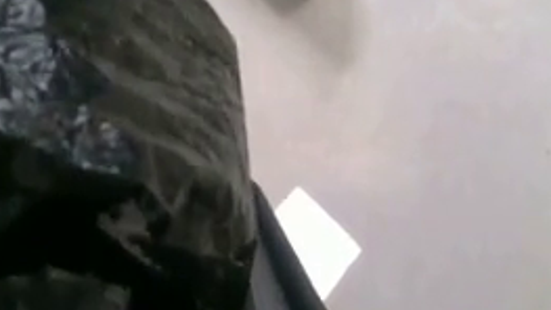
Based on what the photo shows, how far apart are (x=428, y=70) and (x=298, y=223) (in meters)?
0.224

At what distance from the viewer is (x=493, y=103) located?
2.545ft

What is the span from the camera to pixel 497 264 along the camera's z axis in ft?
2.408

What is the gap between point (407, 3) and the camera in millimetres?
751

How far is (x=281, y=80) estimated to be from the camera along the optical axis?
665mm

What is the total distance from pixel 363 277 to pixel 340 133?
139mm

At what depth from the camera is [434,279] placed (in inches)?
27.39

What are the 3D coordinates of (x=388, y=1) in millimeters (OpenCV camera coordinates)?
(109, -155, 741)

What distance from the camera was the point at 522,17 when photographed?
81.7cm

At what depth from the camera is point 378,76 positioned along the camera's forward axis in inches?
28.20

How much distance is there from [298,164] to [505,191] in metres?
0.240

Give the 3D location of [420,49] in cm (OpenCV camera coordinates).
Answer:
(14.1, -10.6, 74.7)

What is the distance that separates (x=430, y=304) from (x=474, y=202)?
0.392 feet

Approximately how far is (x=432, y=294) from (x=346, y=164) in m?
0.152

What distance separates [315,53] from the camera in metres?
0.688

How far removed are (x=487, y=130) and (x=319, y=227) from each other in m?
0.228

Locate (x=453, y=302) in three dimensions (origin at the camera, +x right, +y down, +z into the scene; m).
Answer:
(0.169, 0.145, 0.701)

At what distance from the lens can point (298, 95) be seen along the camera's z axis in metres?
0.670
